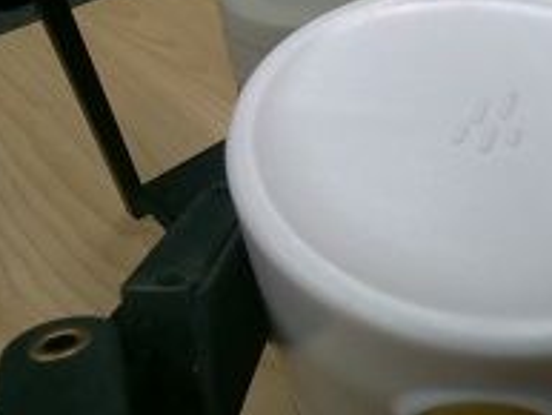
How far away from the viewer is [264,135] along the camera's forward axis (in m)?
0.073

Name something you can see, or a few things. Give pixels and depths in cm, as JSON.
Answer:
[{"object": "white-lidded jar", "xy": [493, 253], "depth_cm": 5.8}]

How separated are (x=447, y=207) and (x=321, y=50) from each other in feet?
0.095

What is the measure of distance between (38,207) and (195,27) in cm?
17.5

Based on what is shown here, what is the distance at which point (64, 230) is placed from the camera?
1.142 feet

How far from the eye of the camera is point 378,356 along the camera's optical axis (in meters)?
0.061

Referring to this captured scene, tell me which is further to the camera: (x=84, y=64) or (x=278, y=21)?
(x=84, y=64)

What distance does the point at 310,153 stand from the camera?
0.229 feet

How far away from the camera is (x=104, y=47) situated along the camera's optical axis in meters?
0.450

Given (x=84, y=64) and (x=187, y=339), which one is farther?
(x=84, y=64)

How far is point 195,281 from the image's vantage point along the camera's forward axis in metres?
0.071

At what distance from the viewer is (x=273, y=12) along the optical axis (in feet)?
0.637

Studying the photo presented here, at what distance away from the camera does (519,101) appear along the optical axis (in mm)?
69

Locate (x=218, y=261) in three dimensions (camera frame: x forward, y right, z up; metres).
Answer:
(0.075, -0.006, -0.006)

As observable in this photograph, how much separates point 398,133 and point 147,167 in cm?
31.5

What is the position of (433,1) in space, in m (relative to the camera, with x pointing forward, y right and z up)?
(0.081, 0.021, 0.028)

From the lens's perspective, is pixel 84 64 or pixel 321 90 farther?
pixel 84 64
